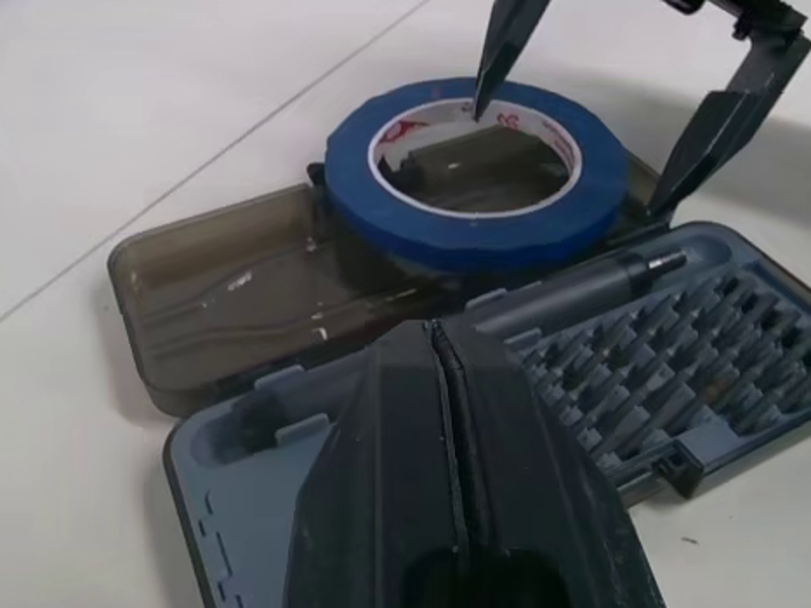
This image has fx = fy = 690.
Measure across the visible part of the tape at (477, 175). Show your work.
True size ~ 10.6 cm
Edges: (325, 175), (626, 175)
Size in pixels = 626 - 325 = 301 px
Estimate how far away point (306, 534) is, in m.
0.06
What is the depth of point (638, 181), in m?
0.26
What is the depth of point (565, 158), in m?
0.25
